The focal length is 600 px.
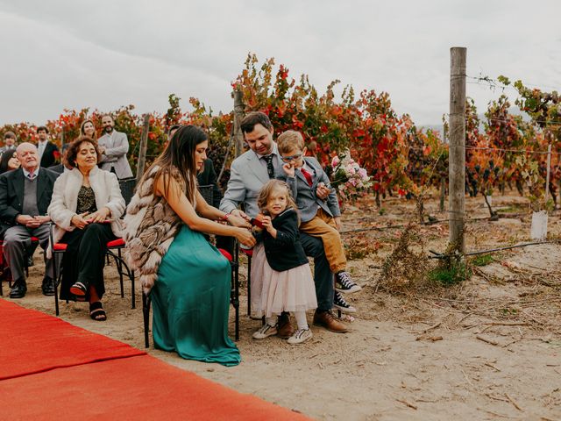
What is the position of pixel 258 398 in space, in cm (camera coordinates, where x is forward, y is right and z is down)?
(295, -11, 93)

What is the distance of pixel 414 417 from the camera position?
2.83 m

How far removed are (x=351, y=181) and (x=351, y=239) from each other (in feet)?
10.2

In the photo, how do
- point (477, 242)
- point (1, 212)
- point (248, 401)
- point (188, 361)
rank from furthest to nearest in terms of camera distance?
point (477, 242), point (1, 212), point (188, 361), point (248, 401)

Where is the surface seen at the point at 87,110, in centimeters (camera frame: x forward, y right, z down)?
(1393, -452, -235)

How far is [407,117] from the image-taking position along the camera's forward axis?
12.7 meters

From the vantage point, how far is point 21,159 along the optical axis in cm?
588

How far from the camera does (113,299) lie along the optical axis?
5.46 m

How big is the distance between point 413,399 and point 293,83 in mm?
5585

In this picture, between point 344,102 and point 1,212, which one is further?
point 344,102

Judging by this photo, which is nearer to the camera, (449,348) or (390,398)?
(390,398)

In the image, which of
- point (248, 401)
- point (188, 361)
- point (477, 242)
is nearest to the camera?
point (248, 401)

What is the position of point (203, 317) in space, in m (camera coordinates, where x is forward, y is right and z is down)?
(3.81, -0.49, 0.68)

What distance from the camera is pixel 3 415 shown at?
273cm

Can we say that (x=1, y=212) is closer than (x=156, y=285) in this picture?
No

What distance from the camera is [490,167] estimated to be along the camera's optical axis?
1148 centimetres

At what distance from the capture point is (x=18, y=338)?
399 cm

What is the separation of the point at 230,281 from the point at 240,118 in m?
3.07

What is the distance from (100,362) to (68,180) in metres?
2.17

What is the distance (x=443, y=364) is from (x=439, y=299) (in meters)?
1.59

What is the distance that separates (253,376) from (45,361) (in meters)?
1.24

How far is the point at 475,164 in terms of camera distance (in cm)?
1202

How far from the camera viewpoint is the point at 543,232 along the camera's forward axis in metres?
7.62
